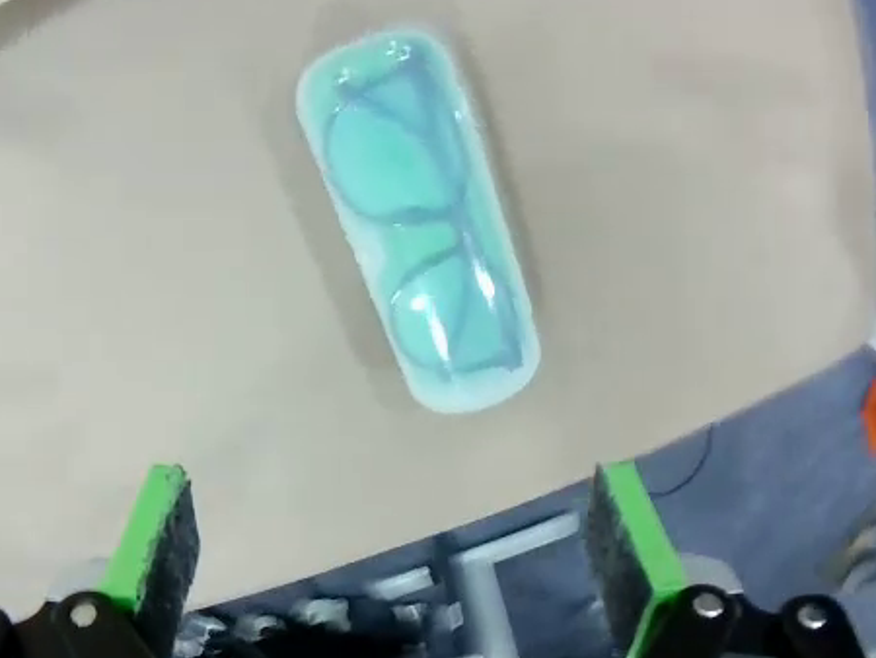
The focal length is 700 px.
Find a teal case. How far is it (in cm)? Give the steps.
Location: (394, 137)
Edge pixels: (352, 252), (495, 194)
Size in pixels = sqrt((495 - 352)^2 + (252 - 194)^2) = 154 px
Physical size: about 6.0 cm
Distance = focal length * physical size / size in pixels = 700 * 6.0 / 154 = 27.3 cm
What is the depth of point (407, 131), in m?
0.25
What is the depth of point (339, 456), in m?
0.34
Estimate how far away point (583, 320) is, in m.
0.33
